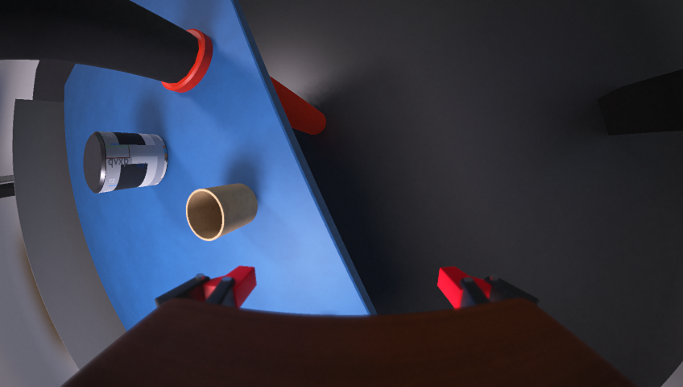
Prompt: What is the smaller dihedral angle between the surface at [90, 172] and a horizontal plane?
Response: 0 deg

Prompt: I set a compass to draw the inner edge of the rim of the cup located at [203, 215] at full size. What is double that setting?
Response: 4.6 centimetres

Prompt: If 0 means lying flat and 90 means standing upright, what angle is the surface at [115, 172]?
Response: 90 deg

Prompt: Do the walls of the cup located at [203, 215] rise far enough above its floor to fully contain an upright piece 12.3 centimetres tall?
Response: No

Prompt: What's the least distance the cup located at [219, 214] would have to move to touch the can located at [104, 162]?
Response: 10.8 centimetres

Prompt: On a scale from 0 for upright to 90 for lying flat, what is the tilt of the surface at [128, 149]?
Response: 0 deg

